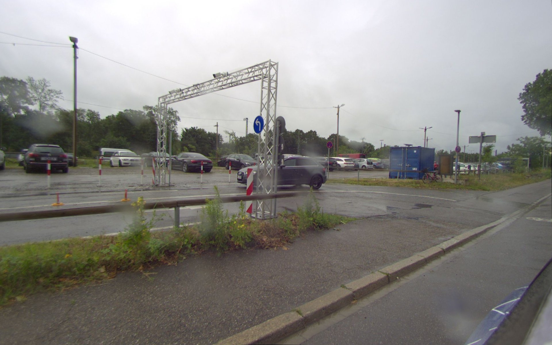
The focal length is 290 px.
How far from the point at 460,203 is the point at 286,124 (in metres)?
8.42

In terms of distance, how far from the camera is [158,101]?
11.7m

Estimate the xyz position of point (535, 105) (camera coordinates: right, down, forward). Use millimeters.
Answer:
(63903, -15021, 69367)

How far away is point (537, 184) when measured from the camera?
21.8m

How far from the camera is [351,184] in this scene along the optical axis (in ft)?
55.7

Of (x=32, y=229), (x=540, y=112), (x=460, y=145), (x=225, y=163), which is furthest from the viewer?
(x=540, y=112)

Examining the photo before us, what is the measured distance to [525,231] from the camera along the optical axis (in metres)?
6.86

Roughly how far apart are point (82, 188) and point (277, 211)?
742cm

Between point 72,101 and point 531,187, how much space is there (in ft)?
103

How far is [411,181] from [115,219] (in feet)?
55.2

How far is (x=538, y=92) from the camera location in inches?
2615

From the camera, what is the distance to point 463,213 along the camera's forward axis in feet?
28.9

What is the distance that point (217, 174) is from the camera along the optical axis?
19030 millimetres

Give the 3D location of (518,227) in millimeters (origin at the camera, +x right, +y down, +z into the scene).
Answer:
(6356, 1441, 7373)

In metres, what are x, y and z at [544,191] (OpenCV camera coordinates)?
(16.34, 1.26, 17.11)

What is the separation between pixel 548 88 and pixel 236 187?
273ft

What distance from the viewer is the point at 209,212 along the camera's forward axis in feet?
23.0

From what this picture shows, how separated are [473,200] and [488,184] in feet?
28.1

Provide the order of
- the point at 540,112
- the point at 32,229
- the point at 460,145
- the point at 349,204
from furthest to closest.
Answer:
the point at 540,112 → the point at 460,145 → the point at 349,204 → the point at 32,229

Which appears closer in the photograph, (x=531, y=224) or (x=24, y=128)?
(x=531, y=224)

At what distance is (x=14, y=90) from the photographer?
75668mm

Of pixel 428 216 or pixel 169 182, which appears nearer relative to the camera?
pixel 428 216

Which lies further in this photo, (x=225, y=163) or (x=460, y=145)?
(x=225, y=163)
